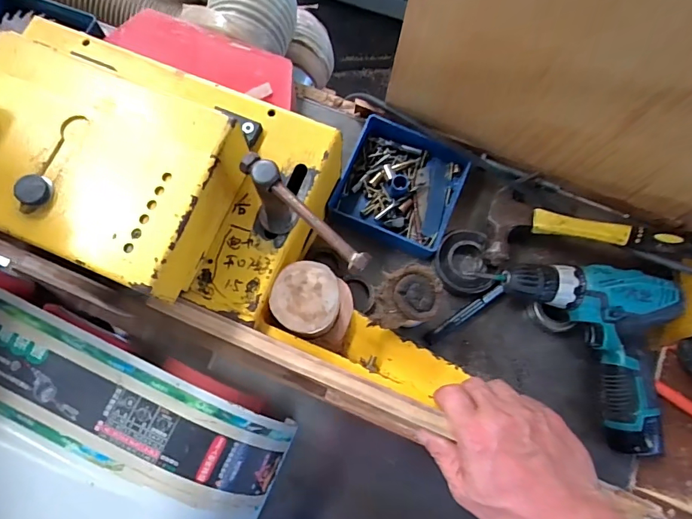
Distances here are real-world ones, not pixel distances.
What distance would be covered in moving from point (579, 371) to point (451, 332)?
15.6 centimetres

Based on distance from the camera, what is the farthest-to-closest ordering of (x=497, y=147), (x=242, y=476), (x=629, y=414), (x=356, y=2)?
(x=356, y=2)
(x=497, y=147)
(x=629, y=414)
(x=242, y=476)

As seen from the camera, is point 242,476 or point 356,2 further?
point 356,2

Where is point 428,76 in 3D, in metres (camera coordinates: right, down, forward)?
(0.088, -0.198, 0.490)

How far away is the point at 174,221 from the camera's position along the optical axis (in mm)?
324

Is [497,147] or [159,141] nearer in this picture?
[159,141]

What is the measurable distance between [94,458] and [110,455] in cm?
1.2

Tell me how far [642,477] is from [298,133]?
1.745ft

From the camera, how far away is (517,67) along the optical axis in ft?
1.448

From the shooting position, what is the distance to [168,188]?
0.332 m

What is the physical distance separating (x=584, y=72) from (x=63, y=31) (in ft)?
1.690

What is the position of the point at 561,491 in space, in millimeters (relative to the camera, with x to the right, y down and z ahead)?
(154, 166, 330)

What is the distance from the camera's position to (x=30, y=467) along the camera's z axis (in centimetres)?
32.7

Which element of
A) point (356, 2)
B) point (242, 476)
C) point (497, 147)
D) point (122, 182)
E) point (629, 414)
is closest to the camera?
point (122, 182)

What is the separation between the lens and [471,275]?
21.13 inches

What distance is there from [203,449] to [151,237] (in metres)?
0.173

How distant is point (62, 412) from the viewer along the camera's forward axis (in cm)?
34.3

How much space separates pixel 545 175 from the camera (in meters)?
0.568

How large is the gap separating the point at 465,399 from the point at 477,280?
0.193m

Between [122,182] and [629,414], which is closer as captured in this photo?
[122,182]

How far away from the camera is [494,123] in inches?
20.79

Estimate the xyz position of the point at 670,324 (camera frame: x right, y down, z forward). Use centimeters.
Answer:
(37.0, 7.4, 53.4)

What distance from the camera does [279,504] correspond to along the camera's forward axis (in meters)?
0.481
